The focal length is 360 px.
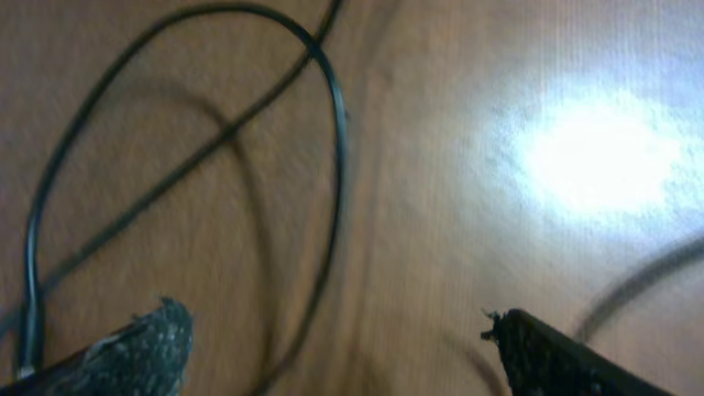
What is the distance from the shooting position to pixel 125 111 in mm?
157

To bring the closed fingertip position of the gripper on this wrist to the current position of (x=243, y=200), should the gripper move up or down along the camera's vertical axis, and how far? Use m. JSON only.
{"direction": "up", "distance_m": 0.033}

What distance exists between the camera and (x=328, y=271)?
143 mm

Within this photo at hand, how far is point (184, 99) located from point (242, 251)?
0.074 metres

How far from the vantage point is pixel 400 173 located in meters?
0.153

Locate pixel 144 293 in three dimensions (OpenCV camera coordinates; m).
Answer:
(-0.082, 0.037, 0.139)

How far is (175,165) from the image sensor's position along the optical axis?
152 millimetres

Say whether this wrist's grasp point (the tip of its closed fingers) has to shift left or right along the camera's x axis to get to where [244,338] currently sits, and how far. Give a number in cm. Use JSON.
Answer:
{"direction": "left", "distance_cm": 4.0}

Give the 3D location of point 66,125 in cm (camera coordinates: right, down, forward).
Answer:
(-12.5, -3.2, 15.5)

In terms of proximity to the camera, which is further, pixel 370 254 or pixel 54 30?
pixel 54 30

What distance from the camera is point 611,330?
140 mm

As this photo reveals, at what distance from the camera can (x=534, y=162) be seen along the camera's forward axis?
156mm

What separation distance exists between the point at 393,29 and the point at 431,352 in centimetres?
14.5

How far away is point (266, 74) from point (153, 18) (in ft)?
0.208

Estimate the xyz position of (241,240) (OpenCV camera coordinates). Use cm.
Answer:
(-4.5, 1.7, 14.5)

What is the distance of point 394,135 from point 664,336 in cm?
13.5

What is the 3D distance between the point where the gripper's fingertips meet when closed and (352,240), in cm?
5.3

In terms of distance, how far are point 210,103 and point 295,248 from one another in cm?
7.5

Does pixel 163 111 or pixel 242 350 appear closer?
pixel 242 350

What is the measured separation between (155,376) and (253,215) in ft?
0.249

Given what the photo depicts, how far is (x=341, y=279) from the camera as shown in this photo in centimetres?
14.2

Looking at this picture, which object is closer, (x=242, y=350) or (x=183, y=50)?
(x=242, y=350)

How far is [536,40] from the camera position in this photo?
171 millimetres

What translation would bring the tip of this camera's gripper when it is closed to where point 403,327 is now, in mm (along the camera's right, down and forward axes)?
(20, 16, 43)

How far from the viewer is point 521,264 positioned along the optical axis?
0.145 metres
